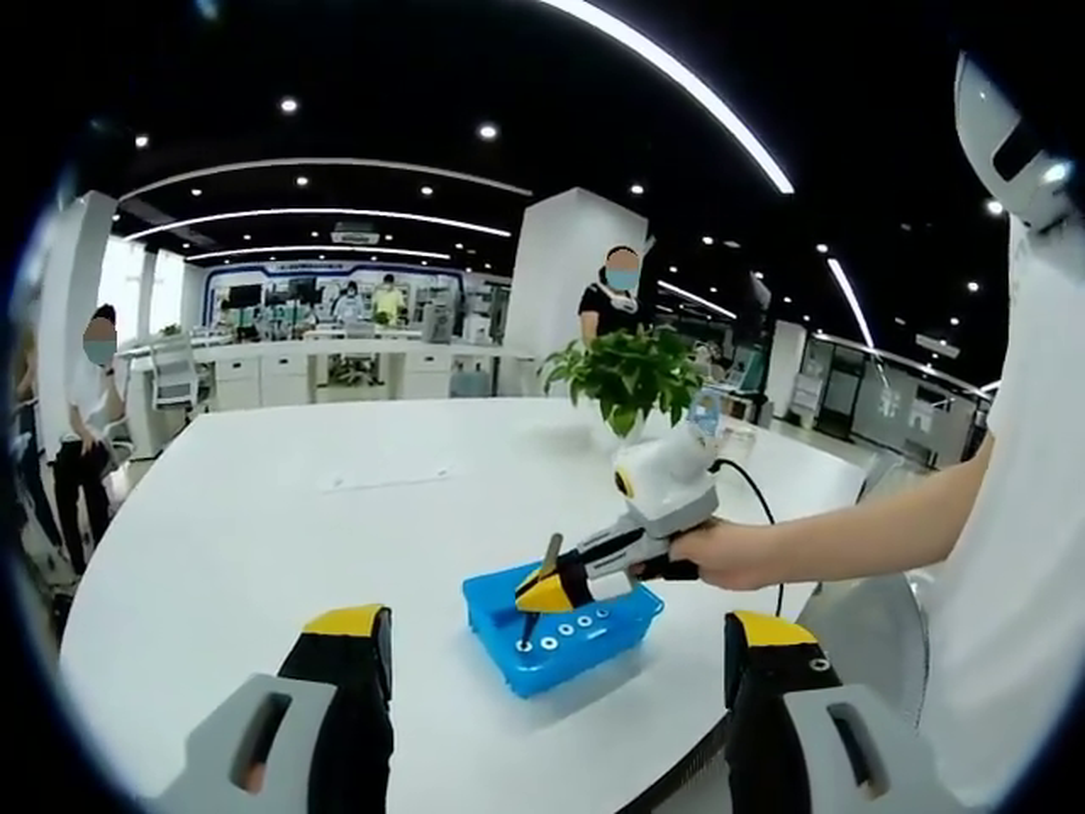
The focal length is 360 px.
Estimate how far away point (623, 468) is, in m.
0.280
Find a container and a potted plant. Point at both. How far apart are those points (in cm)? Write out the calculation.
Container: pixel (509, 653), depth ≈ 24.4 cm
Potted plant: pixel (633, 372), depth ≈ 76.7 cm
Gap across the image ≈ 37.3 cm
Depth gap = 76.7 − 24.4 = 52.3 cm
Total distance = √(gap across the image² + depth gap²) = √(37.3² + 52.3²) = 64.2 cm
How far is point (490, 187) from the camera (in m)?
3.357
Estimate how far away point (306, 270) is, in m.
4.126
